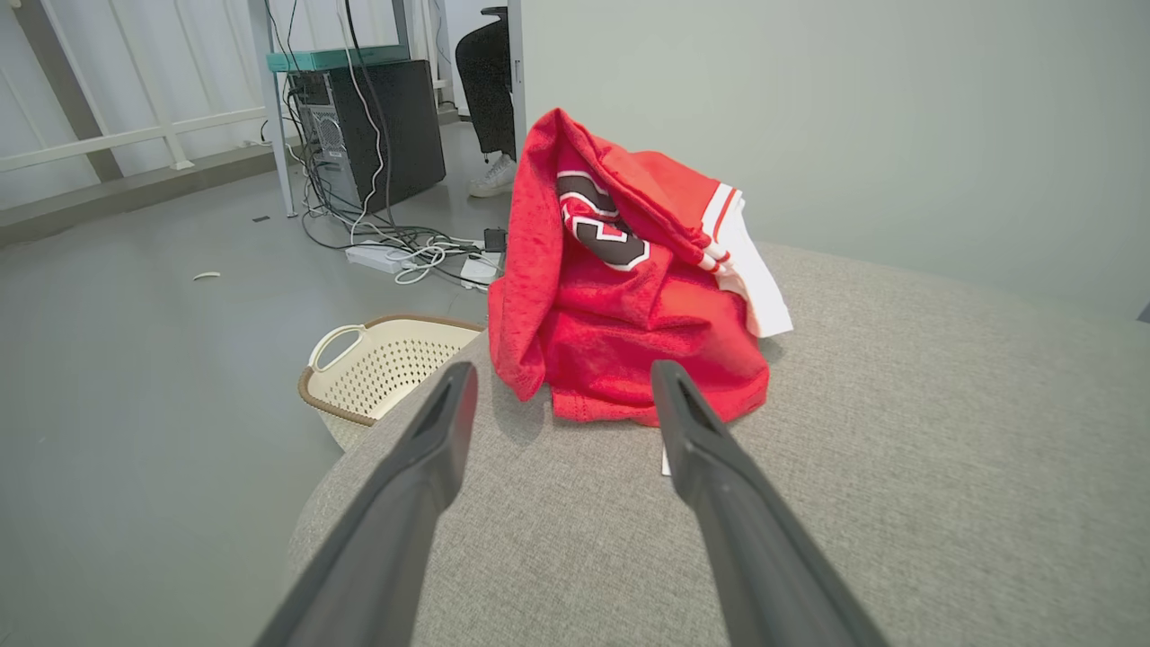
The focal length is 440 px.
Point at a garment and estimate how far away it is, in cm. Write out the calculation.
Location: (629, 243)
Edge pixels: (507, 243), (755, 336)
Size in pixels = √((755 − 507)² + (336 − 243)²) = 265 px
True size ≈ 15.0 cm
Depth = focal length × true size ÷ size in pixels = 440 × 15.0 ÷ 265 = 24.9 cm
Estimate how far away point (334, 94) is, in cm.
134.7
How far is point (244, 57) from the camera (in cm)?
200.4
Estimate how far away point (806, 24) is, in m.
0.56
